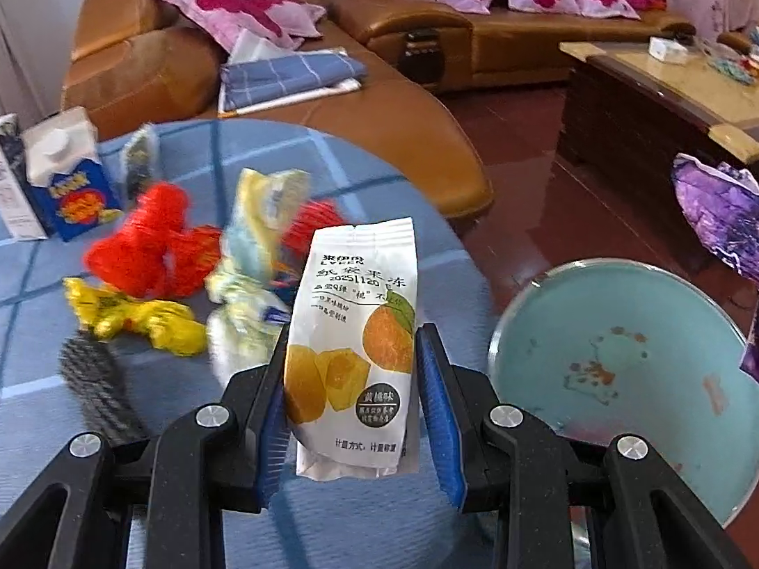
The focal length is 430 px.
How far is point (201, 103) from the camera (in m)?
1.101
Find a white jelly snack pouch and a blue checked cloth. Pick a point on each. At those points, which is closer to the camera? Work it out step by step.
White jelly snack pouch: pixel (350, 339), depth ~ 10.4 cm
Blue checked cloth: pixel (270, 79), depth ~ 108.3 cm
Depths: 10.4 < 108.3
Closer to the camera: white jelly snack pouch
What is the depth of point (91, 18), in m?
1.076
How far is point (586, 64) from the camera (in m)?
1.222
